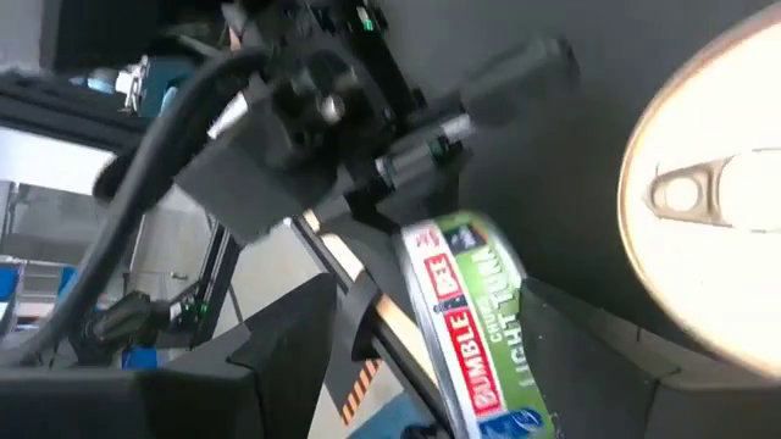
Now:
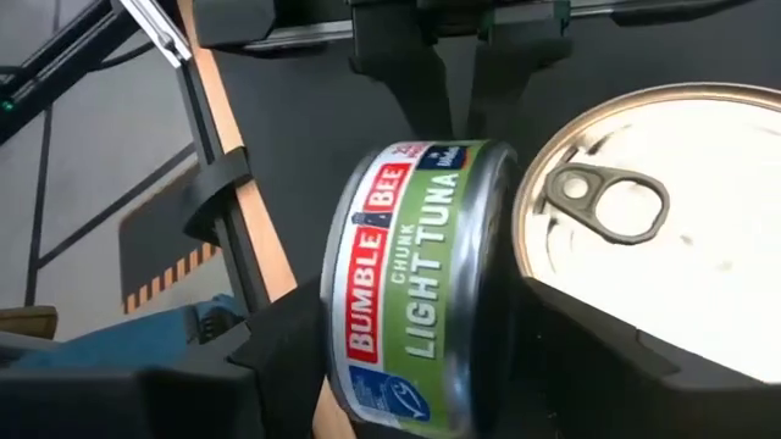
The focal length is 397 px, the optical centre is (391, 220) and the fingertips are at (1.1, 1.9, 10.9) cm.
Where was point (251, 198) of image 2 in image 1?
[391, 310]
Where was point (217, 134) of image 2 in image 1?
[341, 267]
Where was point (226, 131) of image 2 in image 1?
[346, 260]
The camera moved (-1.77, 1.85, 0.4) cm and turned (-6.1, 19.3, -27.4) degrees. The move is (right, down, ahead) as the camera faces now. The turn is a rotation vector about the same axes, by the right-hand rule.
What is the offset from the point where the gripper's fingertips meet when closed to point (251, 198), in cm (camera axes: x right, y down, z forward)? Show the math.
Same point in image 1: (391, 310)
Lens distortion: small
Corrected for the turn = (391, 310) rotated by (6.1, -19.3, 27.4) degrees = (223, 229)
Shift in y = 229 - 198 = 31 px
Pixels from centre = 229 - 220 = 9 px
Depth = (focal length * move down - pixels from centre * move ahead) / shift = (397 * 1.85 - 9 * 0.4) / 31 = (734.45 - 3.6) / 31 = 730.85 / 31 = 23.6 cm
Right of the camera = (x - centre x) * depth / focal length = (251 - 391) * 23.6 / 397 = -8.3 cm
Down from the camera = (y - centre y) * depth / focal length = (198 - 220) * 23.6 / 397 = -1.3 cm
From the fingertips = (right, down, depth) - fingertips = (-8.3, -1.3, 23.6) - (1.1, 1.9, 10.9) = (-9.4, -3.2, 12.7) cm
Between the fingers? no
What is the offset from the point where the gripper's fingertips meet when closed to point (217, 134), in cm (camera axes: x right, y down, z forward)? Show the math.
Same point in image 1: (341, 267)
Lens distortion: small
Corrected for the turn = (341, 267) rotated by (6.1, -19.3, 27.4) degrees = (191, 163)
Shift in y = 163 - 134 = 29 px
Pixels from centre = 163 - 220 = -57 px
Depth = (focal length * move down - pixels from centre * move ahead) / shift = (397 * 1.85 - (-57) * 0.4) / 29 = (734.45 - (-22.8)) / 29 = 757.25 / 29 = 26.1 cm
Right of the camera = (x - centre x) * depth / focal length = (217 - 391) * 26.1 / 397 = -11.4 cm
Down from the camera = (y - centre y) * depth / focal length = (134 - 220) * 26.1 / 397 = -5.7 cm
From the fingertips = (right, down, depth) - fingertips = (-11.4, -5.7, 26.1) - (1.1, 1.9, 10.9) = (-12.5, -7.6, 15.2) cm
Between the fingers? no
